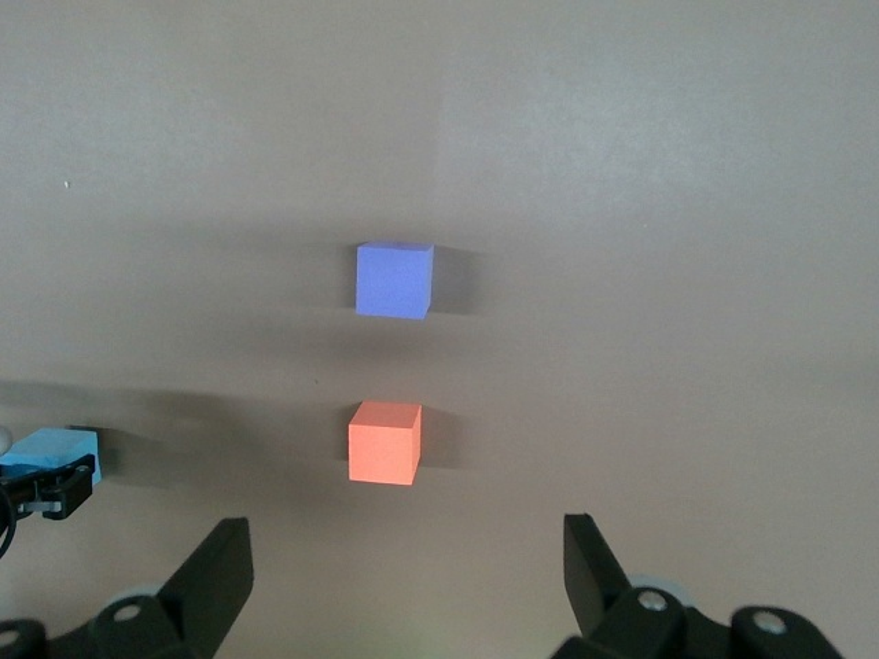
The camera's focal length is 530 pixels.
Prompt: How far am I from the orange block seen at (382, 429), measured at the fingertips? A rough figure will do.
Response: Approx. 34 centimetres

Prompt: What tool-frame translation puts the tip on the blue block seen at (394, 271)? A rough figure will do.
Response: Left: 3 centimetres, then up: 8 centimetres, then forward: 30 centimetres

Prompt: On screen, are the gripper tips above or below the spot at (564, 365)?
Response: Below

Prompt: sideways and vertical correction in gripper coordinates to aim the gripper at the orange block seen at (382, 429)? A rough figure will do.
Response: Left: 4 centimetres, then down: 7 centimetres

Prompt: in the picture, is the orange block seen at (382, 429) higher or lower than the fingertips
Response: Higher

